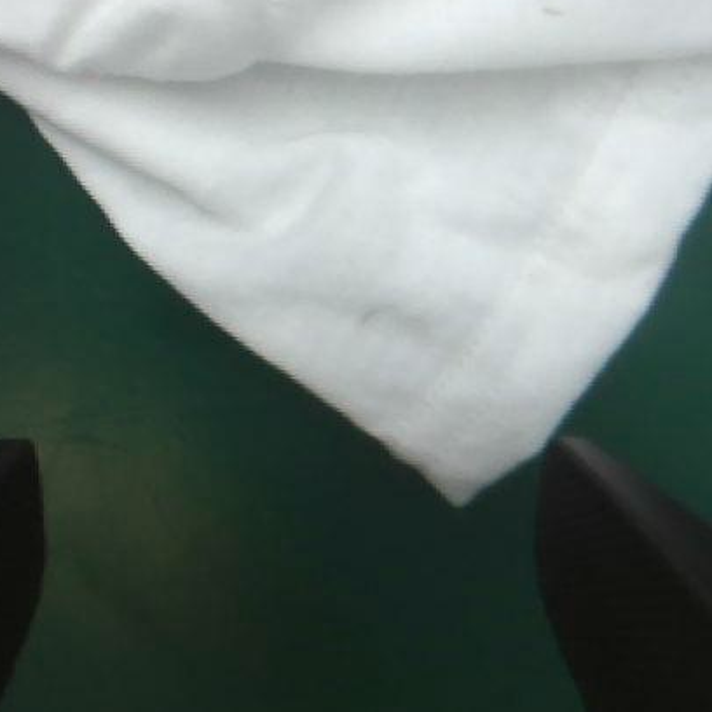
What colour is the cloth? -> The cloth is white.
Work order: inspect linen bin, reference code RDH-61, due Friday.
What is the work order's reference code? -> The reference code is RDH-61.
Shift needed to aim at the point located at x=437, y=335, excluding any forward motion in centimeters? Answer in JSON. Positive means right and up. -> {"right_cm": 2.3, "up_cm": 1.2}
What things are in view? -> A piece of fabric and two gripper fingers
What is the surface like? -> A plain, dark green surface
